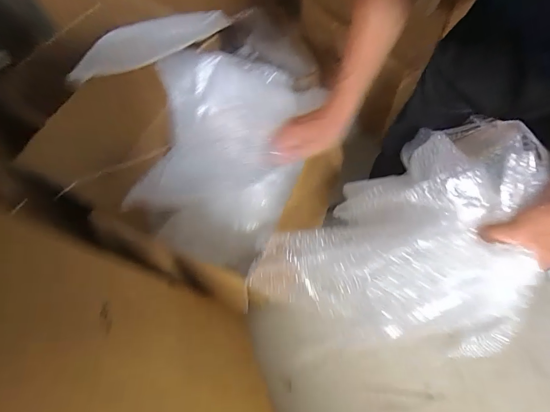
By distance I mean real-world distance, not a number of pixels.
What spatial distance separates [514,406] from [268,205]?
97.7cm

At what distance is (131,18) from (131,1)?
8.7 centimetres

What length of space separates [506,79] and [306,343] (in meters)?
0.917

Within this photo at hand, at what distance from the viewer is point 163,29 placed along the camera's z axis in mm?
1018

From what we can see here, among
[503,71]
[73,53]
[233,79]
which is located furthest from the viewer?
[73,53]

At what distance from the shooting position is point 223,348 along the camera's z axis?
2.656 feet

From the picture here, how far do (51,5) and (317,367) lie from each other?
5.131ft

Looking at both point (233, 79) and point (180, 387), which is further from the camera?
point (233, 79)

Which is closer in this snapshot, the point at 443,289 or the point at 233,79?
the point at 443,289

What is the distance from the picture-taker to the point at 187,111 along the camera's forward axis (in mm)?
982

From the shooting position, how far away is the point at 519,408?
1.006 meters

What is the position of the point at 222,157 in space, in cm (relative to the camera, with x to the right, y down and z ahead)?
(-16.0, -14.9, 101.4)

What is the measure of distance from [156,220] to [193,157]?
21.9 cm

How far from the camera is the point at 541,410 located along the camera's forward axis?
3.232ft

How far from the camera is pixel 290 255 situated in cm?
60.9

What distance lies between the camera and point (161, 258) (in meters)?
0.907

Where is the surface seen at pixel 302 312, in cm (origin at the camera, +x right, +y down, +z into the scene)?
(9.2, 36.4, 113.0)

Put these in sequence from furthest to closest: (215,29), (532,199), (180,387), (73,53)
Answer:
(73,53), (215,29), (180,387), (532,199)

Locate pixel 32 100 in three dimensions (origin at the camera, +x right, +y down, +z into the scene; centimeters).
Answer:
(-73.8, -32.1, 100.5)

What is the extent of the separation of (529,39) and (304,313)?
932 mm

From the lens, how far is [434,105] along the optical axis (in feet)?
2.039

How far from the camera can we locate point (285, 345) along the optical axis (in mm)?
1067
